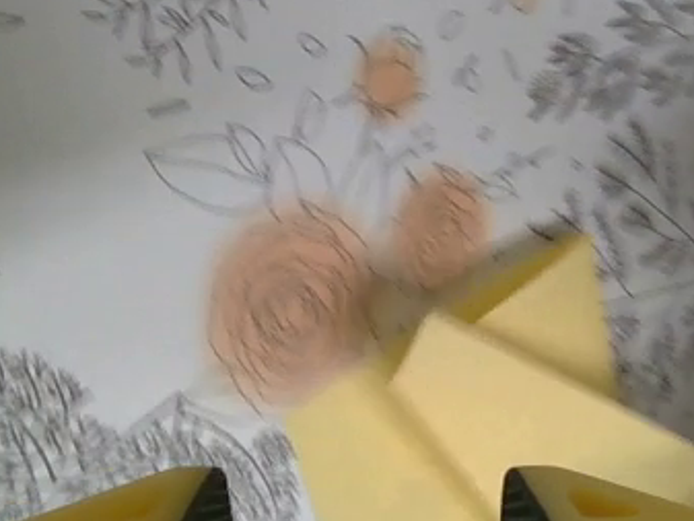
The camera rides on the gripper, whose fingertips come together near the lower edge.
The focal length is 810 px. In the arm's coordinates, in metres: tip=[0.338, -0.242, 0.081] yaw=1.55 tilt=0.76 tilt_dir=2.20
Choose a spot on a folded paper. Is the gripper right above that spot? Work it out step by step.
Folded paper: pixel (511, 414)
Where the gripper would land: (145, 395)
Offset right in the picture ≈ 0.085 m
Offset up in the picture ≈ -0.016 m
Picture right, in the arm's axes = (cos(yaw), sin(yaw)) = (cos(1.55), sin(1.55)) = (0.021, 1.000)
Picture up, in the arm's axes = (-sin(yaw), cos(yaw)) = (-1.000, 0.021)
Move = offset right * picture right + offset up * picture up = 0.085 * (0.021, 1.000) + (-0.016) * (-1.000, 0.021) = (0.018, 0.085) m
Target = tip + move = (0.338, -0.242) + (0.018, 0.085) = (0.356, -0.157) m
Length of the move = sqrt(0.018^2 + 0.085^2) = 0.087 m
Lined up (within 0.02 m)? 0.087 >= 0.02, so no
